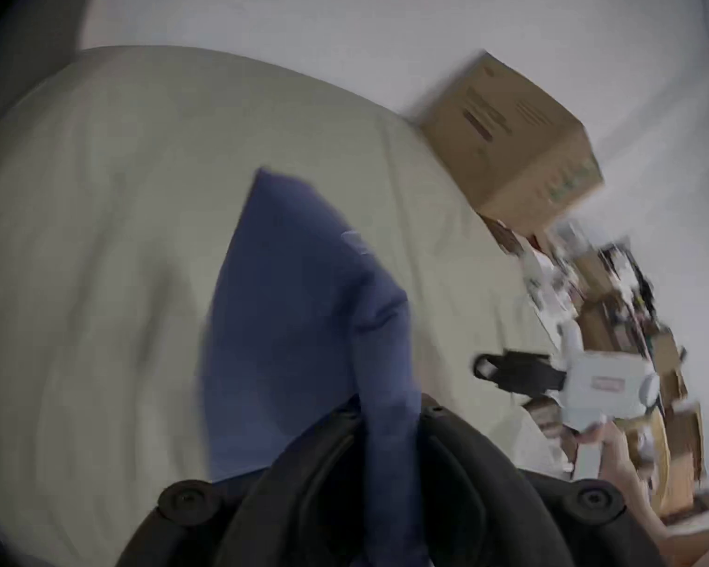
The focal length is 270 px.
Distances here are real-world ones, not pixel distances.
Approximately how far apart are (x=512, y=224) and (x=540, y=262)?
0.242 metres

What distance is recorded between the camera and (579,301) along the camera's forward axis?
116.8 cm

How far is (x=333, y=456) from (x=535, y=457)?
1.758 ft

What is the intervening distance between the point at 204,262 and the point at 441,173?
86.3cm

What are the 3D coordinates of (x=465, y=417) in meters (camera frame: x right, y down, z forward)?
(0.170, 0.213, 0.359)

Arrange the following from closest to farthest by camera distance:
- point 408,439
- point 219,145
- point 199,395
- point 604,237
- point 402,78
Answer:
point 408,439, point 199,395, point 219,145, point 402,78, point 604,237

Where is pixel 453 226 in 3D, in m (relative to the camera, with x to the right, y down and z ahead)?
(0.267, -0.157, 0.680)

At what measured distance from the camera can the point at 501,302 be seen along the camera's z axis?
0.612m

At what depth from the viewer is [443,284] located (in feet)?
1.669

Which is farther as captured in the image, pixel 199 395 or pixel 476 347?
pixel 476 347

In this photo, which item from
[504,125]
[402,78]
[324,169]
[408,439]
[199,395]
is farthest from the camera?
[402,78]

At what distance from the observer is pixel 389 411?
85 mm

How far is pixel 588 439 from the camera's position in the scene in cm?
18.6

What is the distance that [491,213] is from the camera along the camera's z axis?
2.840 feet

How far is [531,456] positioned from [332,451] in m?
0.519

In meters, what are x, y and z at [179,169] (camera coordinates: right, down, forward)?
(-0.275, -0.173, 0.335)

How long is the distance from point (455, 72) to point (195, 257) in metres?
1.235

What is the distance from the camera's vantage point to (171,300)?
0.815 ft

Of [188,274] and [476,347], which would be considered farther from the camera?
[476,347]

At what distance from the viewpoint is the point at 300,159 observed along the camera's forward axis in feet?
1.616

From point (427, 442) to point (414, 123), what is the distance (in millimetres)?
1341

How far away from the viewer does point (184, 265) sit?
0.276 m

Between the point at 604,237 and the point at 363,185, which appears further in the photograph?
the point at 604,237
